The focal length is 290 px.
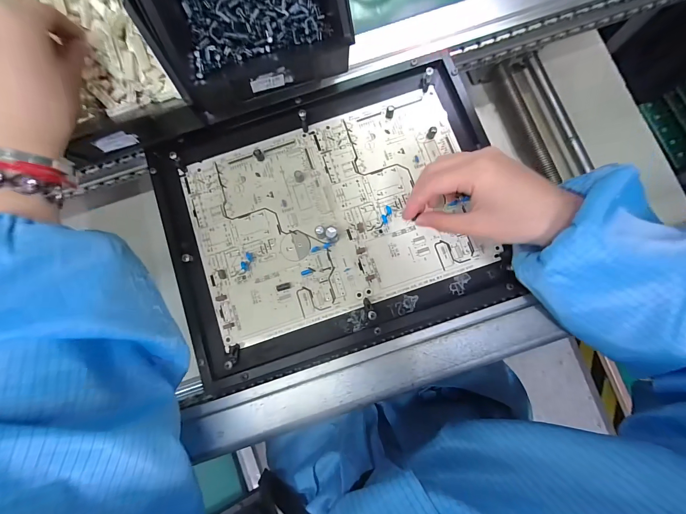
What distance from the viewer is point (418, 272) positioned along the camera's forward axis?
289 mm

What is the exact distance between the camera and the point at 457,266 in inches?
11.32

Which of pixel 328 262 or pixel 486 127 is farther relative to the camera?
pixel 486 127

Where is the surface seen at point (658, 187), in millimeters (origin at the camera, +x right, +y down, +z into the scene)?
(444, -98, 415)

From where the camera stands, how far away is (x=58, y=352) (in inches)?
7.15

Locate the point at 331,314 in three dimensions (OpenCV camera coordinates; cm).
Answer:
(-1.1, 5.6, 28.5)

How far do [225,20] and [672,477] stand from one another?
0.497 meters

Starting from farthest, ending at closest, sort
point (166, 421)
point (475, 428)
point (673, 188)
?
point (673, 188), point (475, 428), point (166, 421)

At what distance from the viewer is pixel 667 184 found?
40.6 cm

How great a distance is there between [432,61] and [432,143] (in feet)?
0.289

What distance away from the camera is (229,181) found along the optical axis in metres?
0.310

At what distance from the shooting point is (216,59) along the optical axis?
0.282m

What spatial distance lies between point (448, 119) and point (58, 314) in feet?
1.175

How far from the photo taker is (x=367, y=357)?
0.888ft

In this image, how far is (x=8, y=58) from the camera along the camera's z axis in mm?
189

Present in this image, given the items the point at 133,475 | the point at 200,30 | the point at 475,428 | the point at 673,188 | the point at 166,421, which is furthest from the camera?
the point at 673,188

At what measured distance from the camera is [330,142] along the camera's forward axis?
1.027 feet

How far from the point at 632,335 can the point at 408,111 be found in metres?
0.274

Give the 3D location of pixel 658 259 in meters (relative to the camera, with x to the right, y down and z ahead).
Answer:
(0.199, 0.002, 0.186)

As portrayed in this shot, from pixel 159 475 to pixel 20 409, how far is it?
9.3cm

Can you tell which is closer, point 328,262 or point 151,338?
point 151,338

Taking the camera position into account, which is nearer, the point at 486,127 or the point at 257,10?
the point at 257,10

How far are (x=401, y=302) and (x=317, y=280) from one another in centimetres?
8.6
